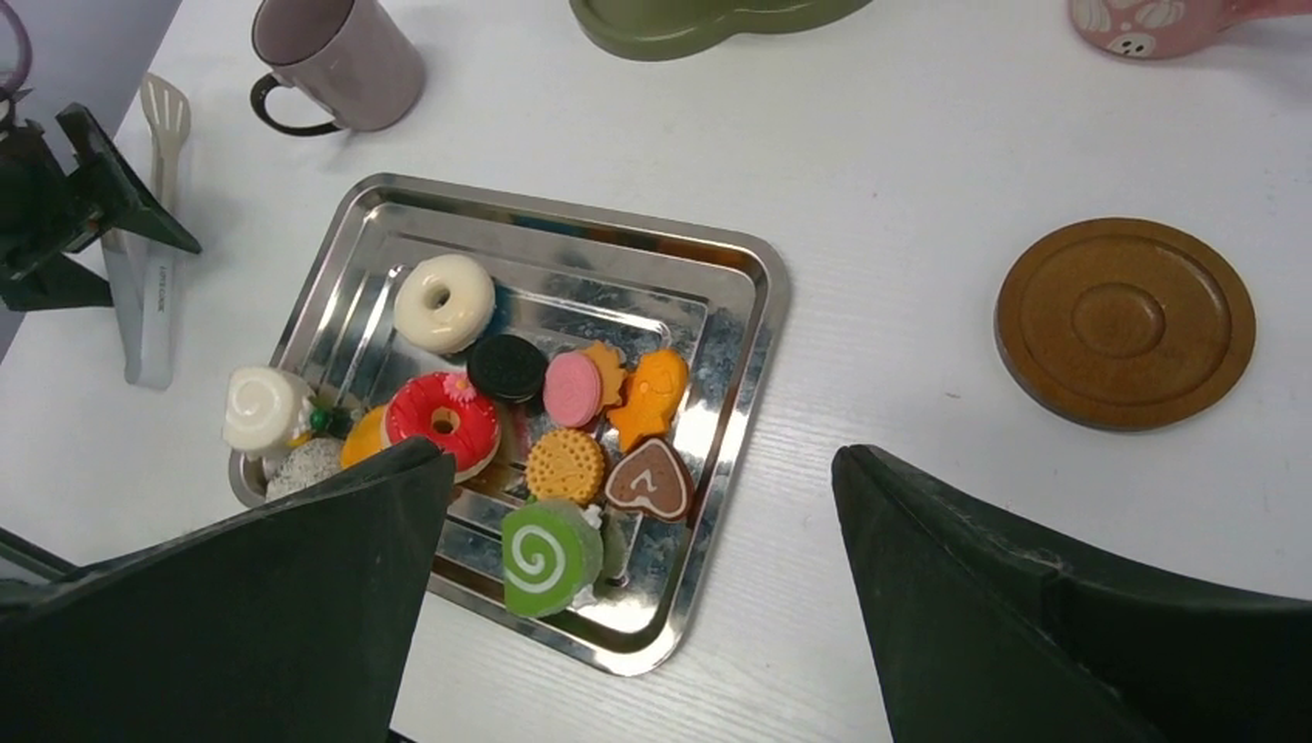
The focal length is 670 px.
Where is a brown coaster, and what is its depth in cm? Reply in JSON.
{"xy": [1127, 324], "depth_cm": 32.7}
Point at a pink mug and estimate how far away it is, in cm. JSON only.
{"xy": [1150, 37], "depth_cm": 34.8}
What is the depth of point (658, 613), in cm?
36.0
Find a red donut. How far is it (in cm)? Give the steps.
Position in the image: (440, 410)
Edge pixels: (397, 392), (495, 448)
Span in pixels = √((495 - 397)² + (448 - 392)²) = 113 px
Actual span ≈ 6.5 cm
Distance = focal length · actual span / span in pixels = 670 · 6.5 / 113 = 38.5 cm
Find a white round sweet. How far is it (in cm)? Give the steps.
Position in the image: (444, 305)
Edge pixels: (413, 343), (477, 263)
Span in pixels = √((477 - 413)² + (343 - 263)²) = 102 px
Actual span ≈ 6.6 cm
Distance = focal length · actual span / span in pixels = 670 · 6.6 / 102 = 43.4 cm
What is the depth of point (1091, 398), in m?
0.321
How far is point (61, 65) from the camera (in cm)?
63.9
